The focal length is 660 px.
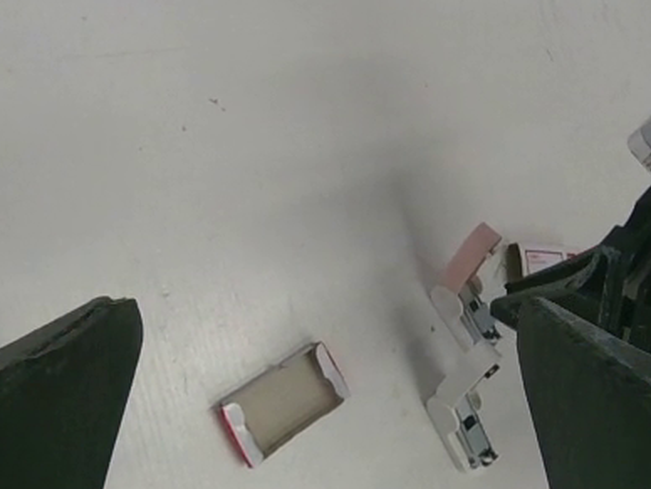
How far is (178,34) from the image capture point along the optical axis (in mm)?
395

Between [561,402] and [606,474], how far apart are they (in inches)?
0.81

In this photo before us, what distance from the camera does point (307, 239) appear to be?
41.5cm

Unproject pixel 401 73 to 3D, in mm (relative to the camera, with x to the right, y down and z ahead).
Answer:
(56, -125, 478)

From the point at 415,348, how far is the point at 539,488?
5.71 inches

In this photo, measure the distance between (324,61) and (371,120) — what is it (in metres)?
0.051

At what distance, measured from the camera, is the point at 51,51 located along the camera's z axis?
0.355 meters

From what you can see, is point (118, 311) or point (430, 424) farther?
point (430, 424)

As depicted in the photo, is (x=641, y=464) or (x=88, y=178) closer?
(x=641, y=464)

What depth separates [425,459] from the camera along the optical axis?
0.431 meters

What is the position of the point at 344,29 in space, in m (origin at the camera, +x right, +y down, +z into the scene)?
(0.013, -0.151, 0.458)

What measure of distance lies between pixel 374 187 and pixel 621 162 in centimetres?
27.4

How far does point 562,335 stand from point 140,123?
0.306 m

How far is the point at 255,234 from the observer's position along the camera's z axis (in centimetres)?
39.8

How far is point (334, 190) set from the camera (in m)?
0.432

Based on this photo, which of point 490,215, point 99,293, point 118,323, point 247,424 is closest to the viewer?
point 118,323

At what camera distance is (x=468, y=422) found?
0.432m

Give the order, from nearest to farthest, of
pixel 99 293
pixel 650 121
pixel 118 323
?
pixel 118 323 → pixel 650 121 → pixel 99 293

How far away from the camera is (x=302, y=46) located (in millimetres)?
438

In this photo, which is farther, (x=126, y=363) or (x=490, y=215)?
(x=490, y=215)

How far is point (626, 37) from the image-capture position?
627mm

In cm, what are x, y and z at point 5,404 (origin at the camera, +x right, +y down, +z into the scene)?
(-4.5, 2.2, 9.1)

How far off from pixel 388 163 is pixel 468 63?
4.90 inches
